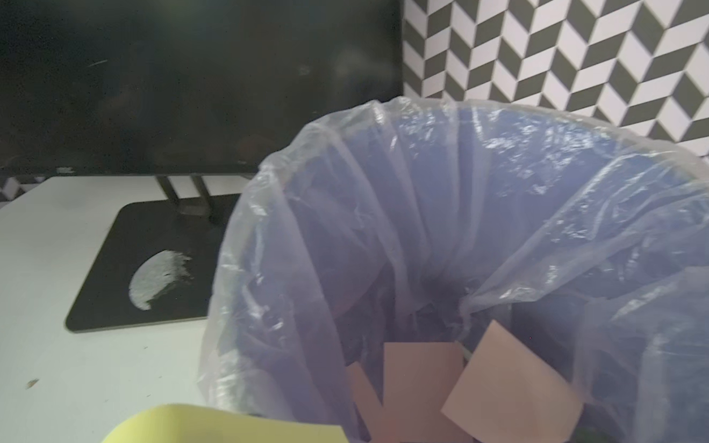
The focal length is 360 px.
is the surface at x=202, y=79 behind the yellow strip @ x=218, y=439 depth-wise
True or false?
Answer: True
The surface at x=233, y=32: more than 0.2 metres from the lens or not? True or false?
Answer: True
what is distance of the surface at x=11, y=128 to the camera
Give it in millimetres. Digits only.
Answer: 311
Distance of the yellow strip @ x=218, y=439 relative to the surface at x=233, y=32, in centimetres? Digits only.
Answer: 23.8
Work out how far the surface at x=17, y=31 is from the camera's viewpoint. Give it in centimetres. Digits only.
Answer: 26.6
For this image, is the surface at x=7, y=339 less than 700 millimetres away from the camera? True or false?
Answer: True
